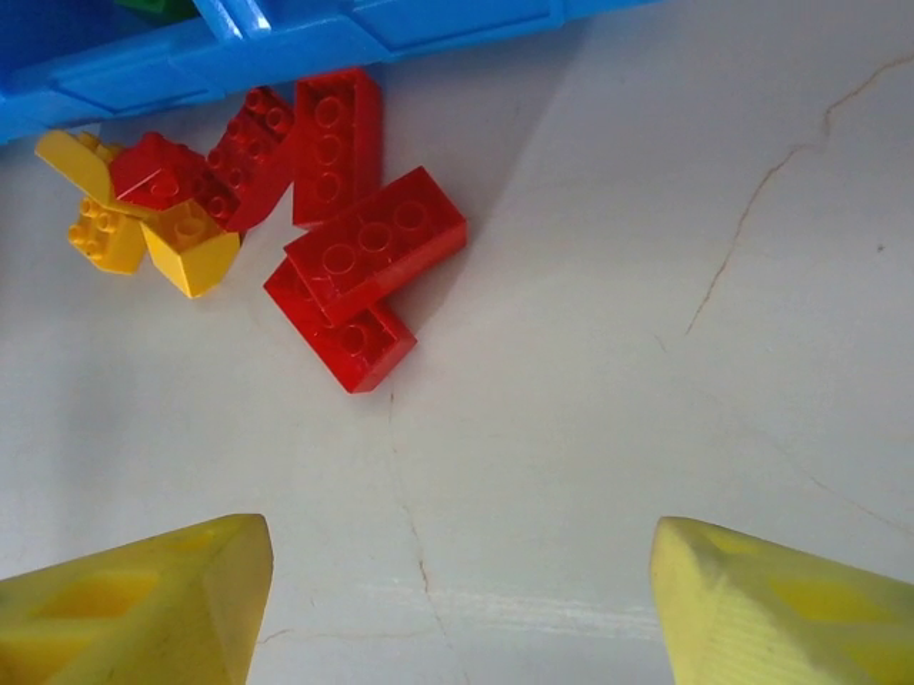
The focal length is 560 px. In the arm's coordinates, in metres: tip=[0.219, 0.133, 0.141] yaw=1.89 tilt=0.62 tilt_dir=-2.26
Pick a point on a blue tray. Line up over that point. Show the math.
Blue tray: at (80, 60)
Going straight down, the gripper lands at: (579, 446)
Error right in the image ~ -0.204 m
Error up in the image ~ 0.161 m
Image right, in the arm's axes = (cos(yaw), sin(yaw)) = (cos(1.89), sin(1.89)) = (-0.314, 0.949)
Image up, in the arm's axes = (-sin(yaw), cos(yaw)) = (-0.949, -0.314)
Move = error right * image right + error up * image up = -0.204 * (-0.314, 0.949) + 0.161 * (-0.949, -0.314) = (-0.089, -0.244) m
New position = tip + move = (0.219, 0.133) + (-0.089, -0.244) = (0.130, -0.111) m
Distance to move = sqrt((-0.089)**2 + (-0.244)**2) = 0.260 m
Lined up before moving (within 0.02 m)? 0.260 >= 0.02, so no
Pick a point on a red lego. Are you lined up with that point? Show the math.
Red lego: at (337, 106)
Going straight down, the gripper lands at: (579, 446)
Error right in the image ~ -0.096 m
Error up in the image ~ 0.138 m
Image right, in the arm's axes = (cos(yaw), sin(yaw)) = (cos(1.89), sin(1.89)) = (-0.314, 0.949)
Image up, in the arm's axes = (-sin(yaw), cos(yaw)) = (-0.949, -0.314)
Move = error right * image right + error up * image up = -0.096 * (-0.314, 0.949) + 0.138 * (-0.949, -0.314) = (-0.101, -0.134) m
New position = tip + move = (0.219, 0.133) + (-0.101, -0.134) = (0.118, -0.001) m
Distance to move = sqrt((-0.101)**2 + (-0.134)**2) = 0.168 m
Lined up (within 0.02 m)? 0.168 >= 0.02, so no
